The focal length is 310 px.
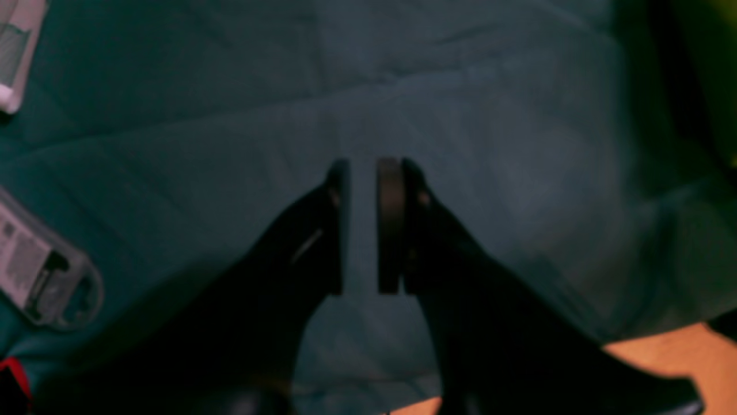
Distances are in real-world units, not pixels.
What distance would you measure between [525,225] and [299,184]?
0.422 ft

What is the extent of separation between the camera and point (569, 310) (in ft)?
0.581

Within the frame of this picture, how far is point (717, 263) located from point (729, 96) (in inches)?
3.52

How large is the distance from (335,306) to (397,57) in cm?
14.3

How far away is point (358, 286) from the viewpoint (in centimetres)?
18.2

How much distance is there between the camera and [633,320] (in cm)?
17.6

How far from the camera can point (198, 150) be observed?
0.586 feet

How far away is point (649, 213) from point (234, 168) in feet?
0.761

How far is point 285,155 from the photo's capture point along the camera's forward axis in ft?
0.578

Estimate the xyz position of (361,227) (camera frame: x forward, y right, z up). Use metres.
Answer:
(0.176, -0.007, -0.009)

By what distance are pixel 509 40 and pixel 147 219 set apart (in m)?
0.227

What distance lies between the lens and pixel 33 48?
0.584 feet

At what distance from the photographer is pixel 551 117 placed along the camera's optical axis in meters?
0.167

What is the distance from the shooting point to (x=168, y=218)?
18.3 centimetres

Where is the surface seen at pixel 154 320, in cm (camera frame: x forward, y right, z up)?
(18.9, -13.5, -6.7)

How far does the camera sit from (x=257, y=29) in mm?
171

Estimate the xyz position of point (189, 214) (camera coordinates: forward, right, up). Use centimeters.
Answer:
(18.2, -10.8, -0.2)
